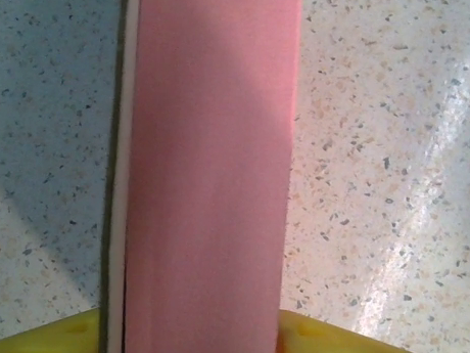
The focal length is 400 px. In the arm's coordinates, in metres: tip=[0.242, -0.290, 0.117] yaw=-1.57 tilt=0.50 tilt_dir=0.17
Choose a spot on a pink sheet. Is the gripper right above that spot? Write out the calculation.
Pink sheet: pixel (218, 42)
Where the gripper would land: (192, 331)
Offset right in the image ≈ 0.007 m
Offset up in the image ≈ 0.058 m
Image right, in the arm's axes = (cos(yaw), sin(yaw)) = (cos(-1.57), sin(-1.57)) = (0.001, -1.000)
Image up, in the arm's axes = (-sin(yaw), cos(yaw)) = (1.000, 0.001)
Move = offset right * image right + offset up * image up = 0.007 * (0.001, -1.000) + 0.058 * (1.000, 0.001) = (0.058, -0.007) m
Goal = tip + move = (0.242, -0.290) + (0.058, -0.007) = (0.300, -0.297) m
Distance to move = sqrt(0.058^2 + (-0.007)^2) = 0.058 m
Lined up (within 0.02 m)? 0.058 >= 0.02, so no
